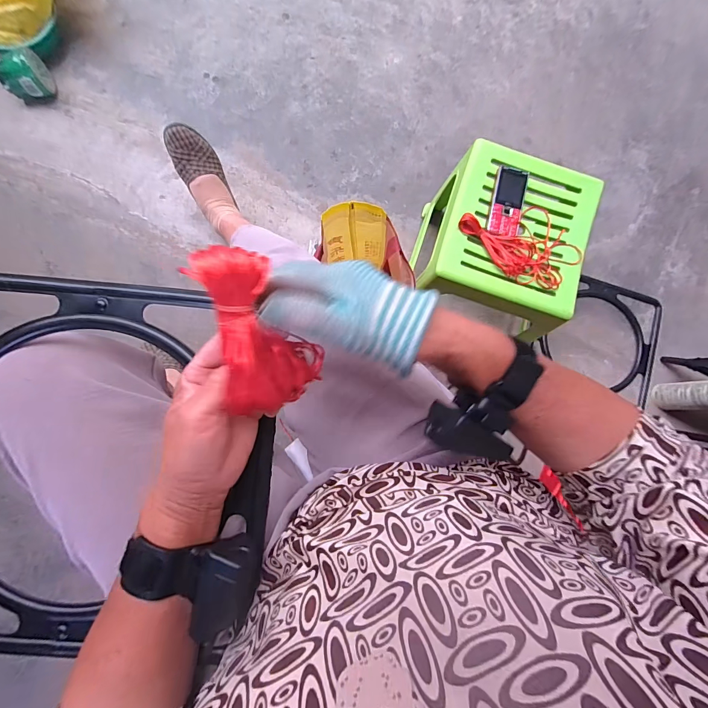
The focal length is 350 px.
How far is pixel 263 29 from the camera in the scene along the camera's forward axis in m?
0.90

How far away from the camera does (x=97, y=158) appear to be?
854 millimetres

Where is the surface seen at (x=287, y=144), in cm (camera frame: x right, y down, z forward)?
(-17.0, -53.6, 88.4)

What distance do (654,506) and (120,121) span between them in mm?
1227

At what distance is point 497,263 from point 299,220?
0.51 meters

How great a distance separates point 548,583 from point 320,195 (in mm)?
891

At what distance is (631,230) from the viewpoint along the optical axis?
0.88m

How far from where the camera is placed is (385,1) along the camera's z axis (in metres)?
0.92

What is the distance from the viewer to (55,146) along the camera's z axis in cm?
84.8

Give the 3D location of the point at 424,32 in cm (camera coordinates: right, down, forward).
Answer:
(18.6, -85.0, 91.5)

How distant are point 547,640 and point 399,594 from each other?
75mm

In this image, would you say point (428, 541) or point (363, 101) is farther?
point (363, 101)

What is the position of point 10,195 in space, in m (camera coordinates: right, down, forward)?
(-0.814, -0.377, 0.820)

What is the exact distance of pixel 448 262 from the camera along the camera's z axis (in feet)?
1.93

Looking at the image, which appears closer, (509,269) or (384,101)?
(509,269)

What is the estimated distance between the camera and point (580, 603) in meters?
0.18

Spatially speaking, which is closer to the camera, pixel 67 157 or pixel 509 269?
pixel 509 269

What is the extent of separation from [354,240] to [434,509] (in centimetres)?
54.4

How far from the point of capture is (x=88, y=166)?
0.85 metres

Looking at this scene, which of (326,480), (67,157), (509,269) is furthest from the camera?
(67,157)

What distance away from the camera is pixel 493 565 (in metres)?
0.20

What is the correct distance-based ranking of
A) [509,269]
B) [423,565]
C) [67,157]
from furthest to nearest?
[67,157]
[509,269]
[423,565]

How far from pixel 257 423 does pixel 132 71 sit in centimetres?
107.9
